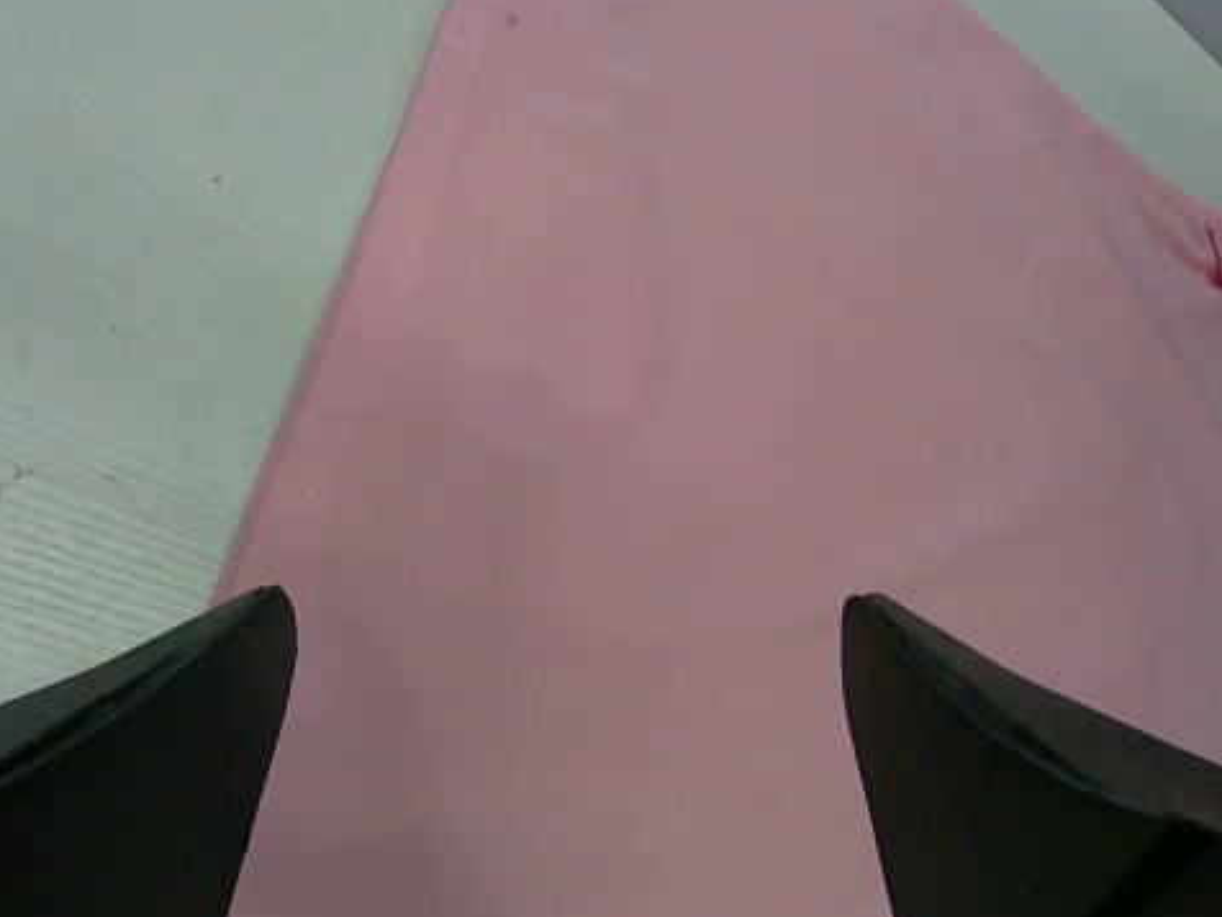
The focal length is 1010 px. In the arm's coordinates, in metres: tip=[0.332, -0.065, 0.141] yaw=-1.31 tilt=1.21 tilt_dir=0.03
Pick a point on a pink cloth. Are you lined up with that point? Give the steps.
Pink cloth: at (758, 304)
Going straight down, the gripper lands at: (332, 668)
Offset right in the image ≈ 0.135 m
Offset up in the image ≈ 0.130 m
Image right, in the arm's axes = (cos(yaw), sin(yaw)) = (cos(-1.31), sin(-1.31)) = (0.258, -0.966)
Image up, in the arm's axes = (-sin(yaw), cos(yaw)) = (0.966, 0.258)
Move = offset right × image right + offset up × image up = 0.135 × (0.258, -0.966) + 0.130 × (0.966, 0.258) = (0.160, -0.097) m
New position = tip + move = (0.332, -0.065) + (0.160, -0.097) = (0.492, -0.162) m
Length of the move = √(0.160² + (-0.097)²) = 0.187 m
Lined up (within 0.02 m)? 0.187 ≥ 0.02, so no
